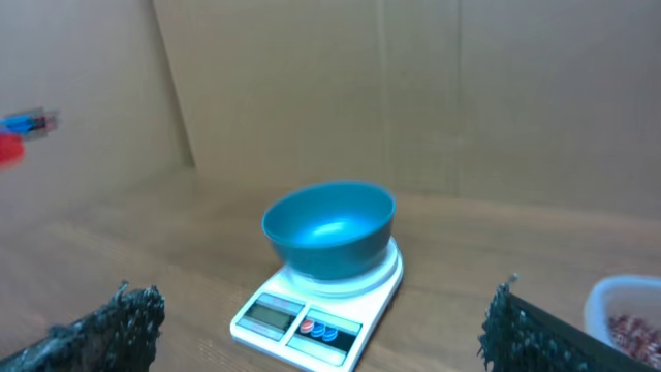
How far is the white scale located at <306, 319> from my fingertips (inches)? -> 11.7 inches
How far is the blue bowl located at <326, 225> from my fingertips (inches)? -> 15.5 inches
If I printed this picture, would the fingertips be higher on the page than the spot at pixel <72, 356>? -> yes
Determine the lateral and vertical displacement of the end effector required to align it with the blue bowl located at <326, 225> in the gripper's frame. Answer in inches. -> 0.1 inches to the left, then 7.3 inches down
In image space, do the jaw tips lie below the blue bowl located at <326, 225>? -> yes
